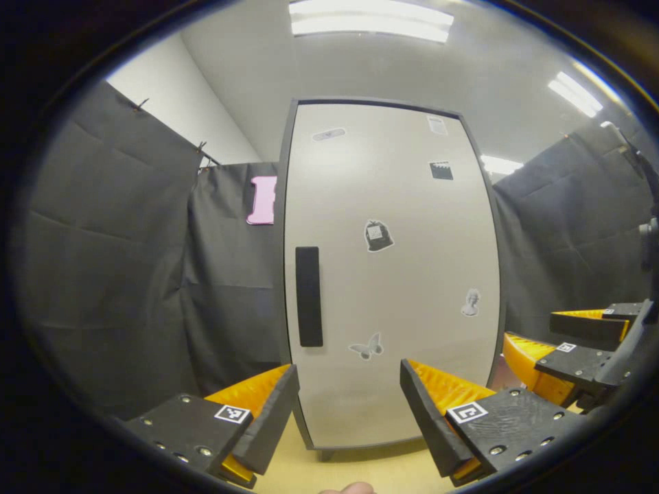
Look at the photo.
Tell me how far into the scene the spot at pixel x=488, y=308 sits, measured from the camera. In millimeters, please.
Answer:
about 294 mm
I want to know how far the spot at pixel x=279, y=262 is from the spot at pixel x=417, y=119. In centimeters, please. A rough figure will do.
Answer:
about 43 cm
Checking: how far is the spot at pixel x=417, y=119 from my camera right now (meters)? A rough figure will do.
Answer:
about 0.37 m
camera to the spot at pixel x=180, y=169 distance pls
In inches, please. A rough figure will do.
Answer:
about 38 in
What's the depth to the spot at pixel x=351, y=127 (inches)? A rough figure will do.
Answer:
about 14 in
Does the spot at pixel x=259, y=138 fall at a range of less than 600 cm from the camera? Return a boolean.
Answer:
true
